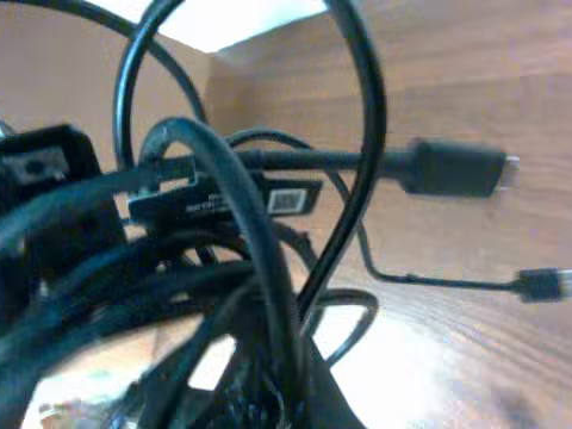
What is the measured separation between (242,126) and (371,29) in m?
0.338

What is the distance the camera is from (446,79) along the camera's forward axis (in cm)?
44.3

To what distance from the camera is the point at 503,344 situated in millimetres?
357

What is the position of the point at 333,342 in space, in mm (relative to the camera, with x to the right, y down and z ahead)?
(64, 173, 521)

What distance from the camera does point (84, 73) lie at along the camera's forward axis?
81.4 cm

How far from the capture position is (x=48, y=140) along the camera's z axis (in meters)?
0.134

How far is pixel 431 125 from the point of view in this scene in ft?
1.477

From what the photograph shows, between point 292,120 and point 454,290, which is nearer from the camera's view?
point 454,290

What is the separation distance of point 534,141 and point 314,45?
0.405 m

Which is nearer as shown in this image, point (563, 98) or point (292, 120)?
point (563, 98)

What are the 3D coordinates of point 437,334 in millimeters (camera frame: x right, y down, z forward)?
(161, 127, 408)

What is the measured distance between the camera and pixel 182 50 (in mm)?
937

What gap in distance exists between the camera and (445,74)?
446 millimetres

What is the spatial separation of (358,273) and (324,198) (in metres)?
0.129

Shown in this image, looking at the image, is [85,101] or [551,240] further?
[85,101]

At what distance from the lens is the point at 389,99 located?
50.6 cm

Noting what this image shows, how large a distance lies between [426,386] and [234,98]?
0.672 metres

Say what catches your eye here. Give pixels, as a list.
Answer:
- thick plug (458,167)
- small plug (553,284)
